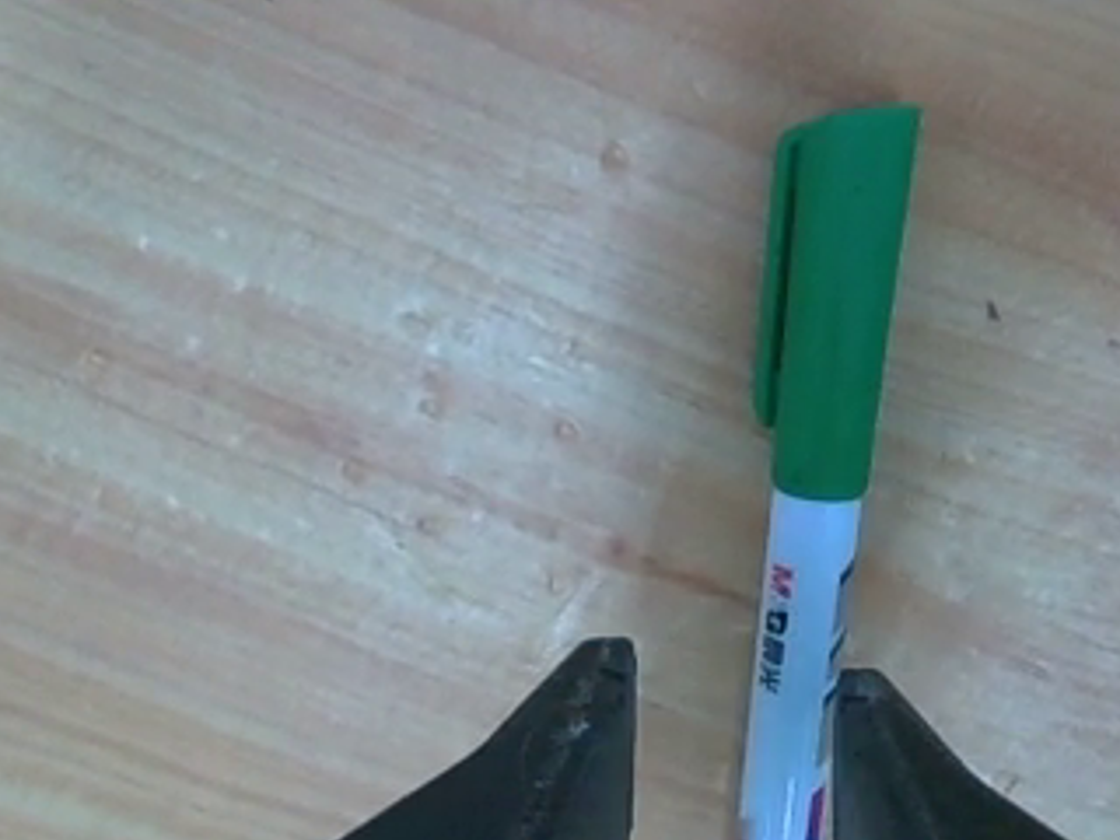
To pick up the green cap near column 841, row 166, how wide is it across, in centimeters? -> The green cap near column 841, row 166: about 1.4 cm.
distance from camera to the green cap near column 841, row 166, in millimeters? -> It's about 139 mm away.
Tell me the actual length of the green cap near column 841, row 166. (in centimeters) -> 4.0 cm end to end.
